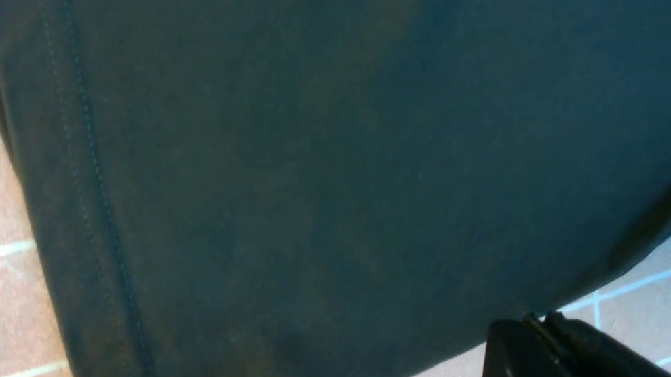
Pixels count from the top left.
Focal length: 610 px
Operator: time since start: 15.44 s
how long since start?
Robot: It has been 15.44 s since start.
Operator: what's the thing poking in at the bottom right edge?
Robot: It looks like the tip of a black gripper.
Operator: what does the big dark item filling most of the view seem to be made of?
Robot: It seems to be made of woven or knit fabric.
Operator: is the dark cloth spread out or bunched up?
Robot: mostly spread out flat
Operator: distance between the spot at 436,345 and the spot at 610,235? Measure in inches. Leave out the unit.
Robot: 3.5
